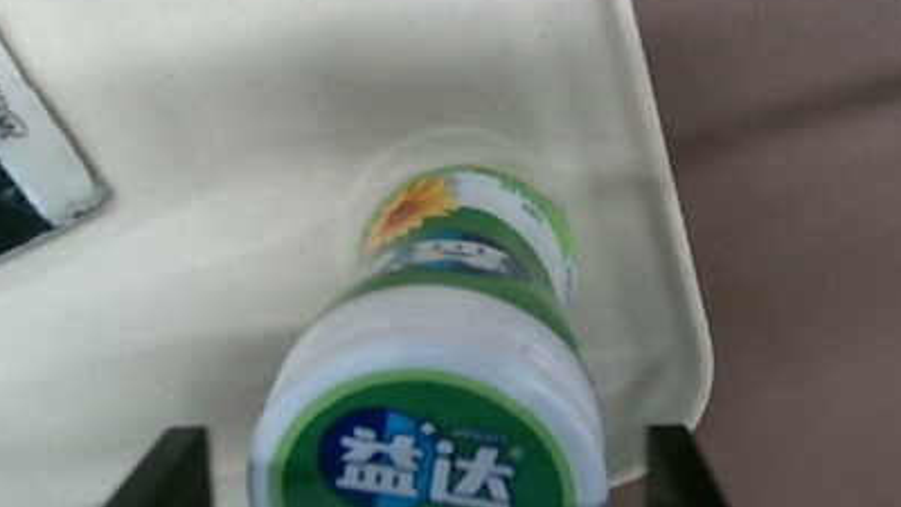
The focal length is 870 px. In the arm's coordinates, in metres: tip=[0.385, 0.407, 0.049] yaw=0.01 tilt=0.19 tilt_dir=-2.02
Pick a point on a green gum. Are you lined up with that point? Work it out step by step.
Green gum: at (429, 476)
Where the gripper would land: (435, 446)
Offset right in the image ≈ 0.003 m
Offset up in the image ≈ 0.013 m (measured in the arm's xy plane; from this camera angle, the point appears below the landing spot)
Image right, in the arm's axes = (cos(yaw), sin(yaw)) = (cos(0.01), sin(0.01)) = (1.000, 0.010)
Image up, in the arm's axes = (-sin(yaw), cos(yaw)) = (-0.010, 1.000)
Move = offset right × image right + offset up × image up = 0.003 × (1.000, 0.010) + 0.013 × (-0.010, 1.000) = (0.003, 0.013) m
Target = tip + move = (0.385, 0.407) + (0.003, 0.013) = (0.388, 0.420) m
Distance to move = √(0.003² + 0.013²) = 0.013 m
Lined up (within 0.02 m)? 0.013 < 0.02, so yes
